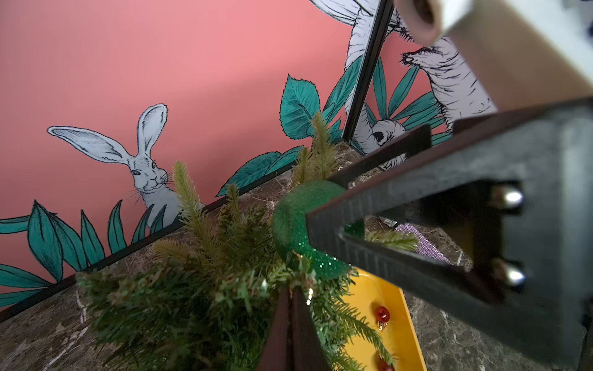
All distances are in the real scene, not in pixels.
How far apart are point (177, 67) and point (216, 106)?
101 mm

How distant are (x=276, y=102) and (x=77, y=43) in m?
0.369

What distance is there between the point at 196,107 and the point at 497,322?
0.495 m

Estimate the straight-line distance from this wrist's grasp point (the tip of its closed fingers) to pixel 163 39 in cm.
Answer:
42.2

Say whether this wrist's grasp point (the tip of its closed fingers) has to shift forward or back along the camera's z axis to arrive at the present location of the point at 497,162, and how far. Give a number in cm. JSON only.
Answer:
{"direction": "back", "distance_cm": 3.8}

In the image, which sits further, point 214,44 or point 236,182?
point 236,182

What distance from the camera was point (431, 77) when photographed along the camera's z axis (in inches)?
21.56

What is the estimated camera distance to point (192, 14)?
1.133ft

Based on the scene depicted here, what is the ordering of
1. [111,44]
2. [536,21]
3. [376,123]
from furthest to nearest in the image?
[376,123] → [111,44] → [536,21]

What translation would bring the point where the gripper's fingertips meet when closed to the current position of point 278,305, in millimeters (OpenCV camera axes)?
(-5, -5, -15)

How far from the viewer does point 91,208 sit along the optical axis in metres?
0.428

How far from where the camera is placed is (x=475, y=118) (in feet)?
0.291

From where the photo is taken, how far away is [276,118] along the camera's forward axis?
583 millimetres

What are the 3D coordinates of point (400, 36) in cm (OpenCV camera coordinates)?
(29.9, -36.8, 56.9)

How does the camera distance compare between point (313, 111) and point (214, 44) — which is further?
point (313, 111)

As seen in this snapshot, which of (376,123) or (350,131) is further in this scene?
(350,131)

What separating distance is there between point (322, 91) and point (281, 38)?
205 mm

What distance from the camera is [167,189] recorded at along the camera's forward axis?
512 mm

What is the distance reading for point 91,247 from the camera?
47.3cm

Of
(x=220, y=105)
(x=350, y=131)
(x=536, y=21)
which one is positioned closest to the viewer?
(x=536, y=21)

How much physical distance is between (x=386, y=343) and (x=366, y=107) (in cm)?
64.7

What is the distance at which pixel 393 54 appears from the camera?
600 millimetres

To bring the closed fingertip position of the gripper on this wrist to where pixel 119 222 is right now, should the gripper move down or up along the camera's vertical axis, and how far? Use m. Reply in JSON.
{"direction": "down", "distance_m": 0.042}

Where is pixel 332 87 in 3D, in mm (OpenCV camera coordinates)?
(126, -268, 637)

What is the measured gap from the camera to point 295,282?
0.104 m

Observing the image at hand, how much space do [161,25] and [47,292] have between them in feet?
1.811

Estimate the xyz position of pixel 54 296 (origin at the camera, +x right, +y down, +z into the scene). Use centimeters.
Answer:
(-48.9, 22.6, 42.7)
